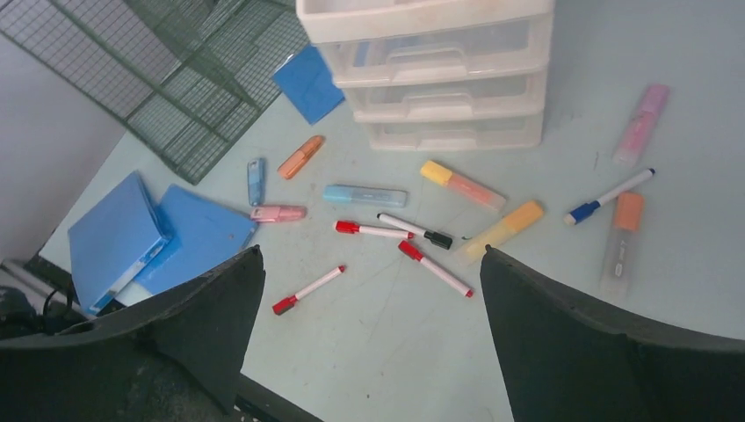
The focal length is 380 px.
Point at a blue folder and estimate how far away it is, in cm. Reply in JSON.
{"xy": [117, 236], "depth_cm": 62.5}
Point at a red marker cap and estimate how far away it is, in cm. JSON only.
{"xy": [407, 248], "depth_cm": 46.2}
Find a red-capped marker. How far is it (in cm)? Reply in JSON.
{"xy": [348, 228], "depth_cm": 50.1}
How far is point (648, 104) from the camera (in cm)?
44.2
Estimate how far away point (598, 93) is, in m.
0.48
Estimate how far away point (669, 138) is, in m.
0.43
